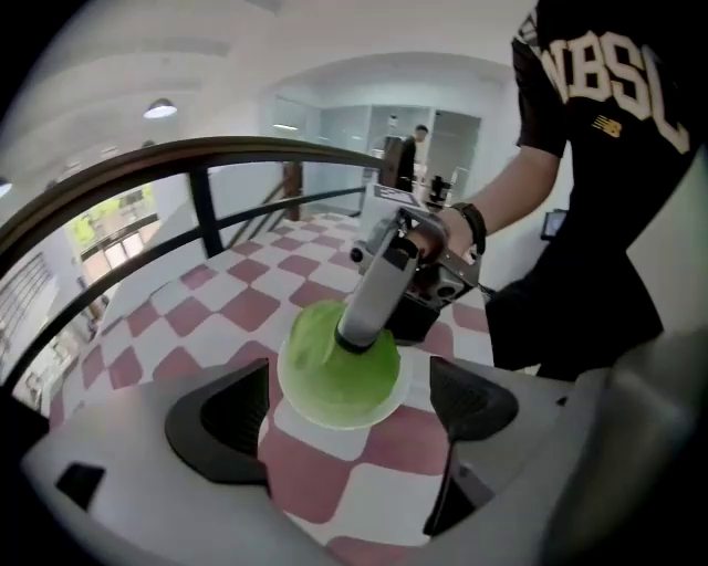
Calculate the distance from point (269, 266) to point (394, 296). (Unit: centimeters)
approx 29.8 cm
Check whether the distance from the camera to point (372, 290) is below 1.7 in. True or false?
false
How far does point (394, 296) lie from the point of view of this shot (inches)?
I'd say 3.7 in.
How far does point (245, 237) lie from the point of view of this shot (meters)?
Point (245, 237) sits about 1.696 m away.
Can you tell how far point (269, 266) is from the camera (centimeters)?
31.8 cm.
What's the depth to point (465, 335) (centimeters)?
Roughly 22.0 cm.
